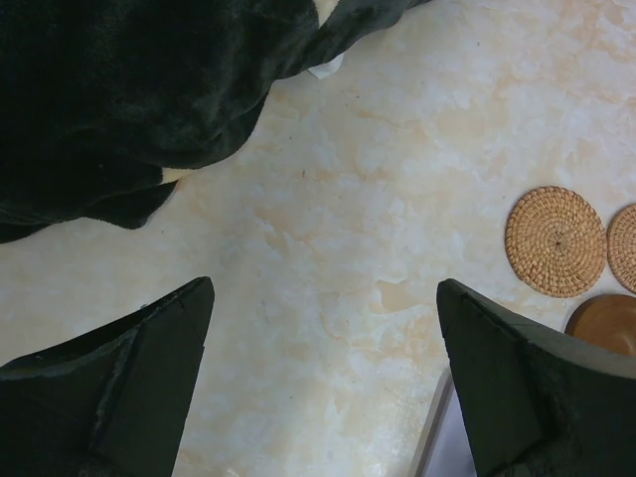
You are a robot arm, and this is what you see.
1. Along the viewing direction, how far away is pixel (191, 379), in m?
0.129 m
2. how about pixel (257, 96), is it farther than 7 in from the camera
Yes
